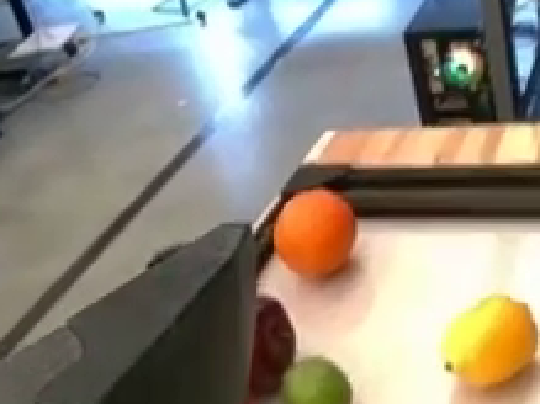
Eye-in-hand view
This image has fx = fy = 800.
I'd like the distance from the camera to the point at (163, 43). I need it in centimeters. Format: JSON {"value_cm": 446.0}
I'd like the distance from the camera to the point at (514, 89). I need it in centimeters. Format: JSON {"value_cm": 221.8}
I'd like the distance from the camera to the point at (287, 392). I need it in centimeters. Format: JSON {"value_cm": 56.8}
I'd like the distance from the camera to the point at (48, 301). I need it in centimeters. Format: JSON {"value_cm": 249.2}
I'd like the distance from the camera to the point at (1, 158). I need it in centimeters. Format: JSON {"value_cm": 357.7}
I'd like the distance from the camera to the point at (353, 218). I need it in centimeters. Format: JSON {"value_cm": 72.0}
